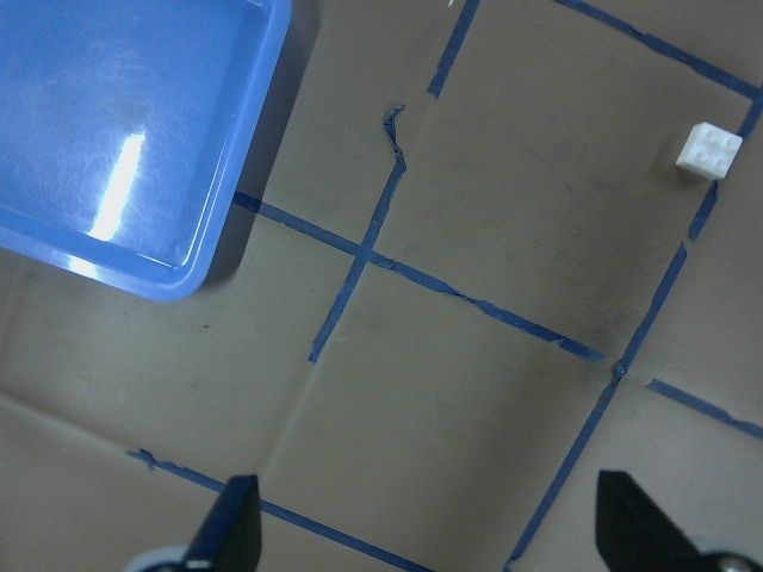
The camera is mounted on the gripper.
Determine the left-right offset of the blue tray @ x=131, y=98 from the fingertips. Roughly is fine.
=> 21 centimetres to the left
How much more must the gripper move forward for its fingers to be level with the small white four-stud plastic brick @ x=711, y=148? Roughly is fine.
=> about 27 centimetres
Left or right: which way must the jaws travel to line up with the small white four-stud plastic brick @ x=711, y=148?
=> right
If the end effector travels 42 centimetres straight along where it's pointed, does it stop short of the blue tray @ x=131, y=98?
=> no
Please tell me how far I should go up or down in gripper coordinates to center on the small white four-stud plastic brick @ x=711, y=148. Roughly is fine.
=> 14 centimetres up
